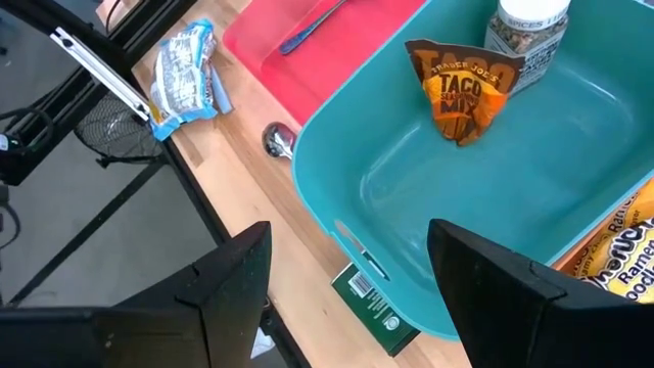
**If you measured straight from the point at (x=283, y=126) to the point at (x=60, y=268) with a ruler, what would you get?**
The distance is about 1.92 metres.

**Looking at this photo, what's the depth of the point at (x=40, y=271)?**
1.74 metres, roughly.

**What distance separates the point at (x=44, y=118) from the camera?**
Close to 0.54 metres.

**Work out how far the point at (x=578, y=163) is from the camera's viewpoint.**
That's 0.28 metres.

